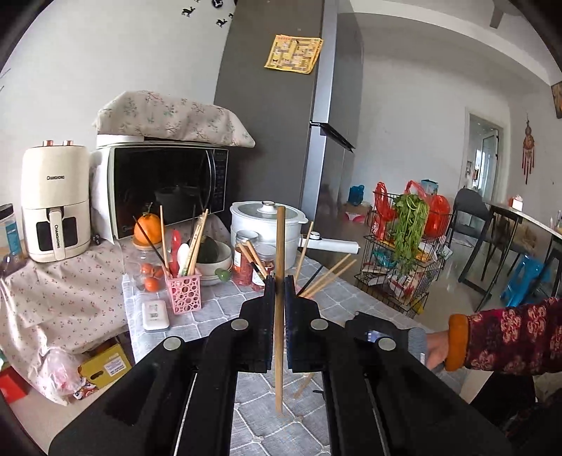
How far off is the spot at (274, 118) from whoever took this picture? Tell me briefly.
Roughly 0.824 m from the viewpoint.
How far off is the spot at (385, 109) from whoever took this picture? Tell me briefly.
Roughly 2.398 m from the viewpoint.
How far off is the spot at (189, 147) from whoever took this picture? Tell me briefly.
Roughly 0.592 m from the viewpoint.
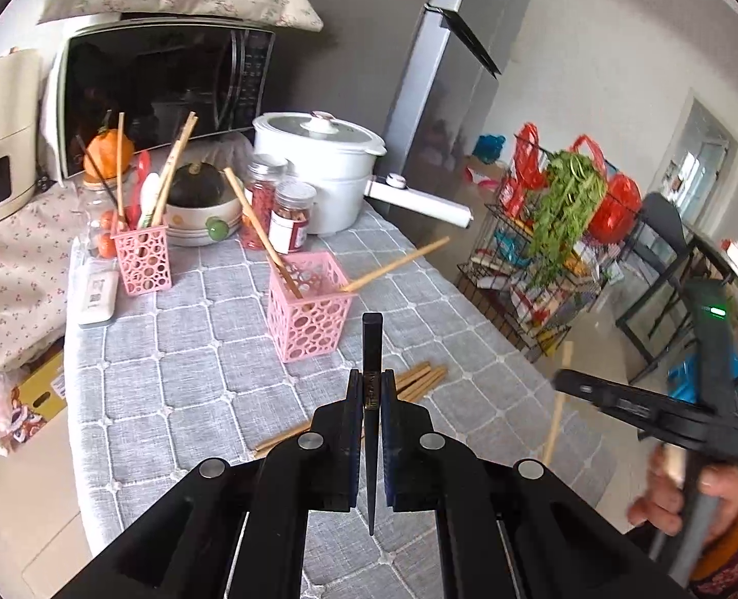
How far off is the spot at (144, 407) from whoever took this picture? Tell me briefly.
Roughly 0.246 m from the viewpoint.
How far off is the spot at (324, 480) from whoever took this picture? Tell me briefly.
Roughly 0.066 m from the viewpoint.
How far off is the spot at (113, 347) from whoever took this picture? Tell me briefly.
Roughly 0.274 m from the viewpoint.
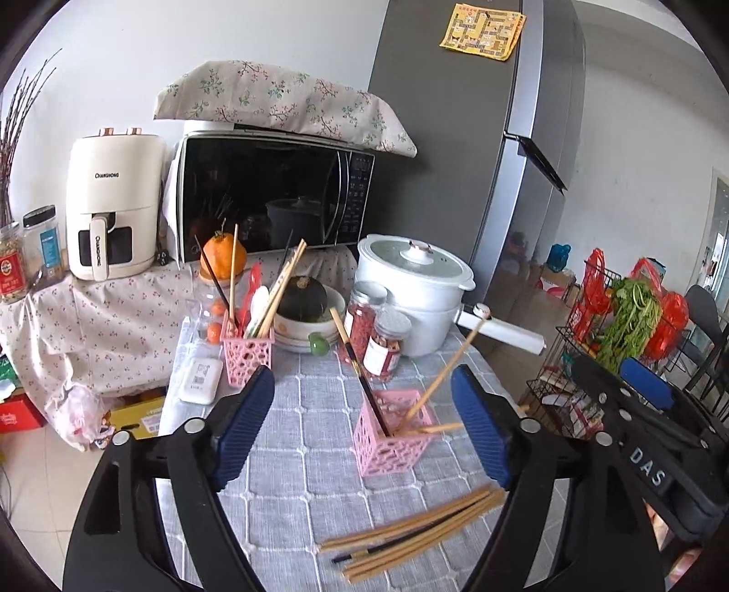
How far off is the spot at (498, 408) from whoever took this picture? Tell me briefly.
Roughly 0.084 m from the viewpoint.
How far off is the spot at (474, 300) from whoever took this picture? Tell me briefly.
Roughly 0.705 m from the viewpoint.
How far off is the spot at (561, 366) from whoever took this picture? Tell me briefly.
Roughly 0.583 m from the viewpoint.
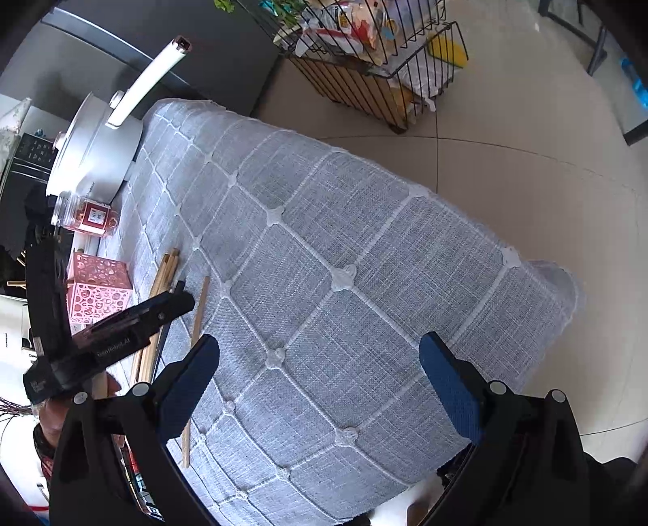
How far off is the spot at (353, 266) from whoever took this picture? Tell me briefly.
Roughly 0.144 m from the viewpoint.
How far off is the spot at (292, 97) from whoever took this picture? Tell me briefly.
Roughly 0.616 m from the viewpoint.
How far off is the spot at (454, 368) from whoever took this picture? Tell me briefly.
Roughly 0.076 m from the viewpoint.
